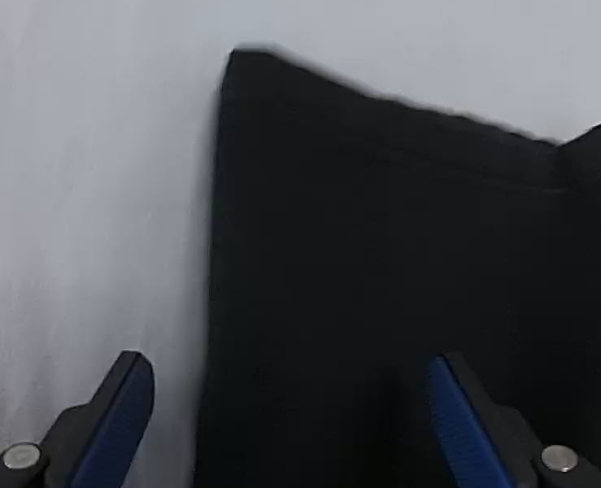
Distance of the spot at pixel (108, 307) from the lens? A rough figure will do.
~13cm
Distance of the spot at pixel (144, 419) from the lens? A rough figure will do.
~11cm
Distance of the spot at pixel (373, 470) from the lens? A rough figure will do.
~13cm
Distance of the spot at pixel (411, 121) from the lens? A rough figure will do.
~17cm
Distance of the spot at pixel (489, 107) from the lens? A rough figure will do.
~18cm
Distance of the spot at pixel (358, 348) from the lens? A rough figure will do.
~14cm
